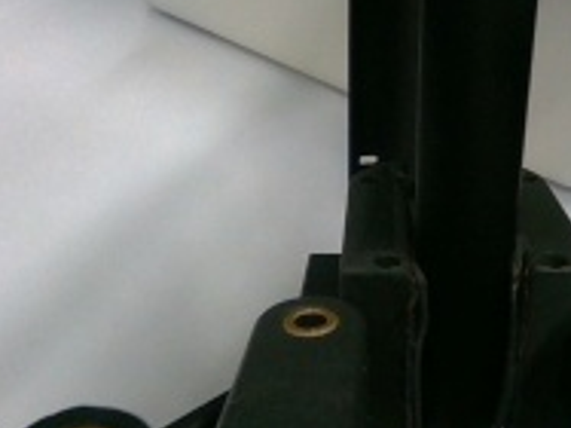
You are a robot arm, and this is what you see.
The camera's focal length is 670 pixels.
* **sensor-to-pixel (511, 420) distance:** 8 cm
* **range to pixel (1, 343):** 24 cm
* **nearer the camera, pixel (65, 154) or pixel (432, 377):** pixel (432, 377)
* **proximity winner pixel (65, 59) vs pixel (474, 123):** pixel (474, 123)
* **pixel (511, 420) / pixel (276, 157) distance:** 22 cm
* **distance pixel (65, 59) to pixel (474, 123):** 31 cm
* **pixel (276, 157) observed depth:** 29 cm
